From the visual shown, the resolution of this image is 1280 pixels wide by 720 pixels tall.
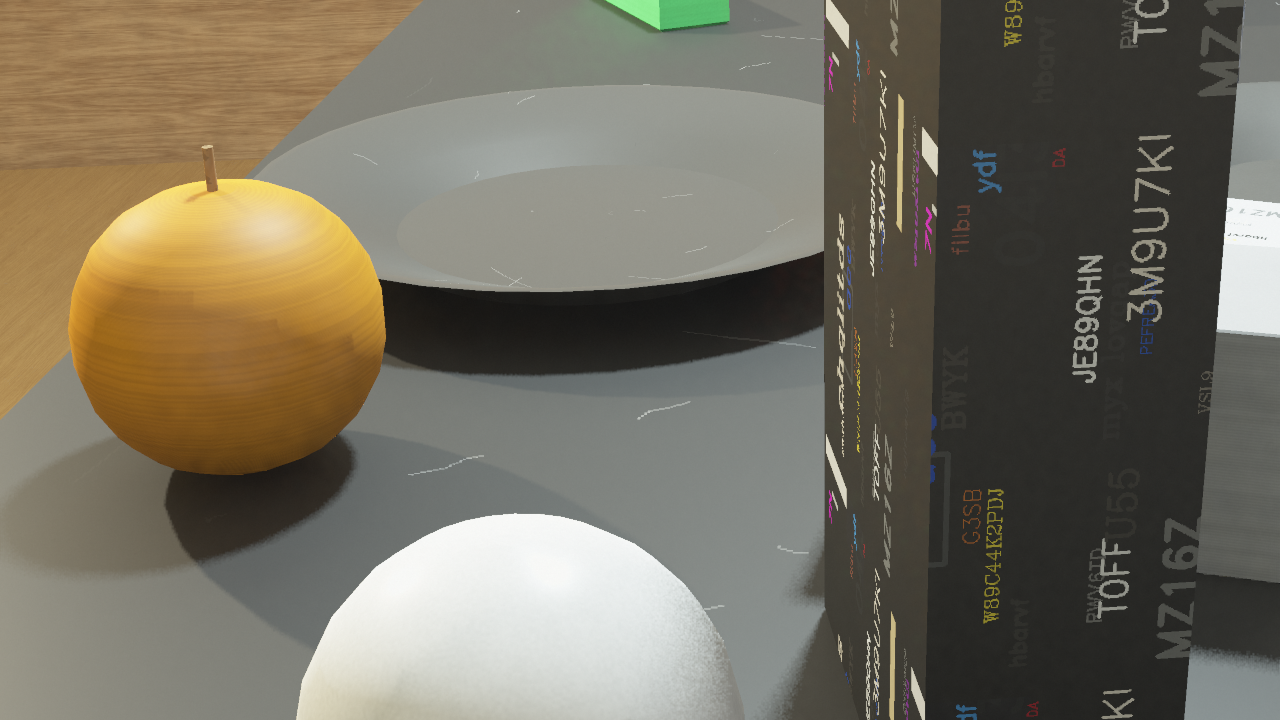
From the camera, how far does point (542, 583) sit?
10.61 inches

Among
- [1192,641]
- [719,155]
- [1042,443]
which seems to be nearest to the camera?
[1042,443]

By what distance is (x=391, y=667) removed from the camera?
26.5cm

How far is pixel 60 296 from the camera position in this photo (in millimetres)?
3238

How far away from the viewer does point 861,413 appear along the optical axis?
0.327 metres

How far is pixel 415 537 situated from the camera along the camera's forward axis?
1.388ft

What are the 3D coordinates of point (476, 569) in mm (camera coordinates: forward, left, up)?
(272, 23, -29)

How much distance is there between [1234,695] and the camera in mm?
355

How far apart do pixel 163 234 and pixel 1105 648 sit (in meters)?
0.233

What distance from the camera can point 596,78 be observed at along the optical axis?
780 mm

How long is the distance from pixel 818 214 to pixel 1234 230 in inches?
5.05

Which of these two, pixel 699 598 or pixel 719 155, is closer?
pixel 699 598

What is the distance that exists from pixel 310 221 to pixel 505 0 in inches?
19.85

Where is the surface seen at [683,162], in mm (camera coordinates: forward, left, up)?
(652, -15, 66)

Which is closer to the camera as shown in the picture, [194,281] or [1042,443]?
[1042,443]

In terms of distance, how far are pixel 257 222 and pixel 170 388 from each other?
0.135 feet

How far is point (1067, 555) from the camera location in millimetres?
276

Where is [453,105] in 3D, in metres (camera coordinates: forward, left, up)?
(0.678, 0.065, 0.088)

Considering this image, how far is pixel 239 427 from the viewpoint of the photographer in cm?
42.6

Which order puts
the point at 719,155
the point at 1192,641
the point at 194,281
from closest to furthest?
the point at 1192,641
the point at 194,281
the point at 719,155

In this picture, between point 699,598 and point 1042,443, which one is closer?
point 1042,443

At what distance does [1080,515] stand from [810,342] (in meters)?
0.245

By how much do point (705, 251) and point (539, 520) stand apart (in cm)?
29.6
